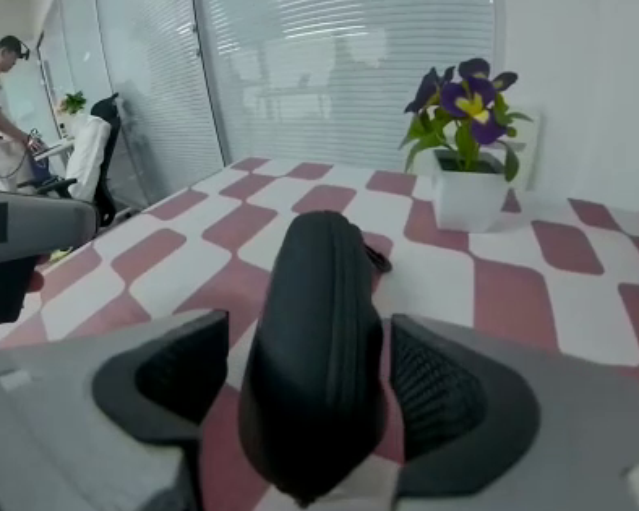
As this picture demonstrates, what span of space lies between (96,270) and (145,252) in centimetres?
6.1

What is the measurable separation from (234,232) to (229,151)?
37.15 inches

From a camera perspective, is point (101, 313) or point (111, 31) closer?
point (101, 313)

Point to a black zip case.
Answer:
(315,315)

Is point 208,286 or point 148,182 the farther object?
point 148,182

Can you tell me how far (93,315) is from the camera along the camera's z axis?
0.174 m

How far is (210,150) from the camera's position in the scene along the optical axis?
3.514 feet

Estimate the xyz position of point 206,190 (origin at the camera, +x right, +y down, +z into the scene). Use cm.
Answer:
(-17.5, -9.5, 34.8)

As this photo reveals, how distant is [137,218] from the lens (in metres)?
0.297

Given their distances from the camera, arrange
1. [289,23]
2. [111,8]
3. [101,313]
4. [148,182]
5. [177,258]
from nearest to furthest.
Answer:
1. [101,313]
2. [177,258]
3. [289,23]
4. [111,8]
5. [148,182]

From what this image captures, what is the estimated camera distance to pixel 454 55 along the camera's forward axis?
46.2cm

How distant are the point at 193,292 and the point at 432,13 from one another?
0.785 meters

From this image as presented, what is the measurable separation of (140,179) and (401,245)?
2150mm

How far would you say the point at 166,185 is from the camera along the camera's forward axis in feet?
4.868

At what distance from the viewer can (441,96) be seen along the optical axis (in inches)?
5.86

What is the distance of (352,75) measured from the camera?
0.606 meters

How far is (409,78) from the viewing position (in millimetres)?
551

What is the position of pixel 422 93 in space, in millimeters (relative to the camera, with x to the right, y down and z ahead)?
(95, -139, 178)
